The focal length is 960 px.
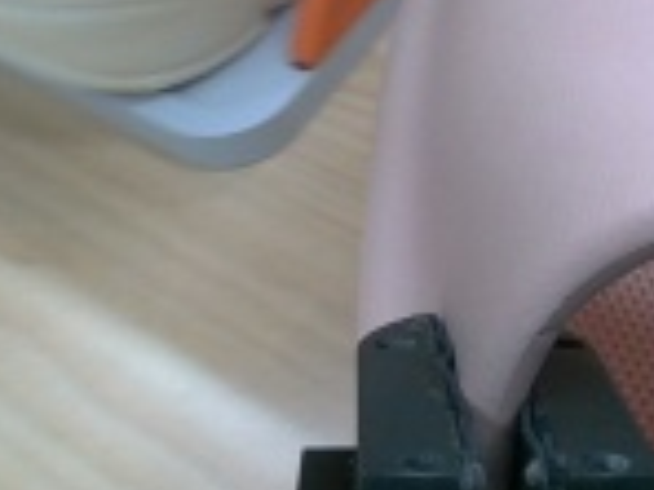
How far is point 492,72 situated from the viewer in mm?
122

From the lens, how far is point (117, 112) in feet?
0.819

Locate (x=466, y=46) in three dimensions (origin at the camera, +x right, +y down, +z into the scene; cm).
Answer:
(1.9, -2.7, 13.4)

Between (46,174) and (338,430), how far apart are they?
0.106m

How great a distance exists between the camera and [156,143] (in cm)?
24.8

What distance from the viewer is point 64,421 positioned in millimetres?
212

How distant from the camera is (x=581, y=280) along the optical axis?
0.086m

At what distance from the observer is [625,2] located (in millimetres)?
119

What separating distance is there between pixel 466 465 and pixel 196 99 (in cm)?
18.0

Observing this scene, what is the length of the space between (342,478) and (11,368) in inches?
5.91

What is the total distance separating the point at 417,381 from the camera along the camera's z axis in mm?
89

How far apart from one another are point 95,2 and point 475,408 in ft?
0.528

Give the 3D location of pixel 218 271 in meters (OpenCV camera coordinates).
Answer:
(-0.025, 0.007, 0.228)

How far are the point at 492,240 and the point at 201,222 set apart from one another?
5.81 inches

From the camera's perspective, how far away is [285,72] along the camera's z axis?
243 millimetres

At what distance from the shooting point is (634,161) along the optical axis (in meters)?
0.089

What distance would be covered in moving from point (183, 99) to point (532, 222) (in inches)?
6.44

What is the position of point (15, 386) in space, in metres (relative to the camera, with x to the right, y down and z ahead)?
(-0.070, 0.032, 0.219)
